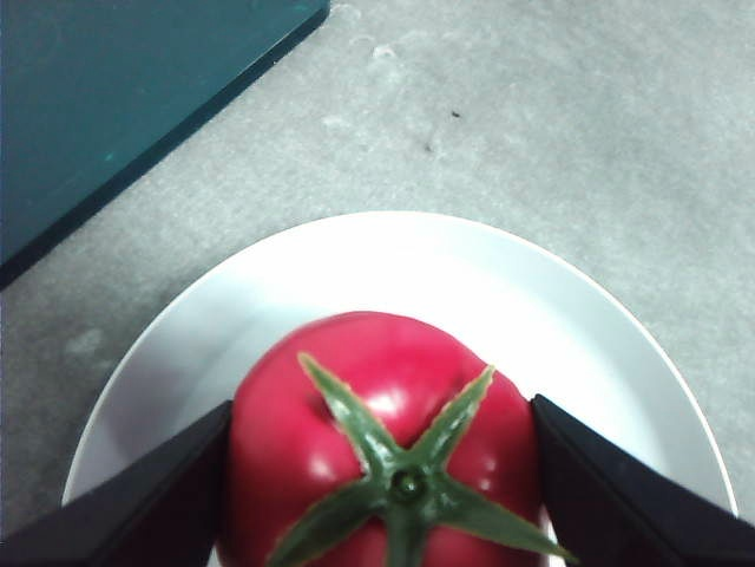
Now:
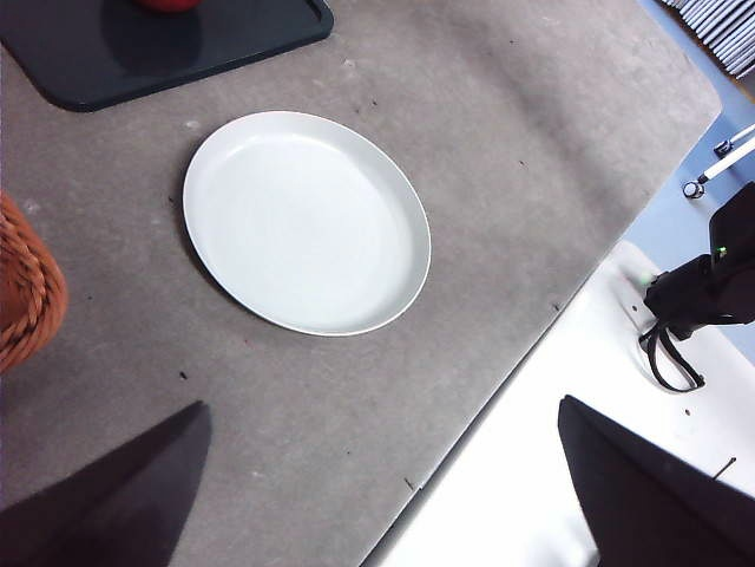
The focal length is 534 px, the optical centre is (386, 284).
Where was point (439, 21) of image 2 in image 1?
out of view
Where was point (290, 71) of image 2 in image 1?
[273, 119]
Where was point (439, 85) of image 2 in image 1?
[564, 23]
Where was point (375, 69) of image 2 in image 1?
[436, 42]
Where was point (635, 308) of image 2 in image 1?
out of view
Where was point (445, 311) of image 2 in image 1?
out of view
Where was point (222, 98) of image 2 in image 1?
[142, 244]
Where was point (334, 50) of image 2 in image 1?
[347, 38]
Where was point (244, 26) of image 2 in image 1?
[157, 65]
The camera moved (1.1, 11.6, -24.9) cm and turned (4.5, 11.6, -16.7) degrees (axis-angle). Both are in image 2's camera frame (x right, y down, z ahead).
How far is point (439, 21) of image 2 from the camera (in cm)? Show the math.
Match in image 1: out of view, so can't triangulate
Depth ~ 59.8 cm
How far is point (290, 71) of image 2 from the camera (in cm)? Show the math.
Match in image 1: (273, 119)
Lens distortion: small
Corrected for the turn = (273, 119) rotated by (-4.5, -11.6, 16.7) degrees = (209, 114)
Parallax in x = 209 - 290 = -81 px
Pixels from centre = 209 - 386 = -177 px
Depth = (focal length * move right - pixels from centre * move ahead) / parallax = (534 * 1.1 - (-177) * (-24.9)) / (-81) = (587.4 - 4407.3) / (-81) = -3819.9 / (-81) = 47.2 cm
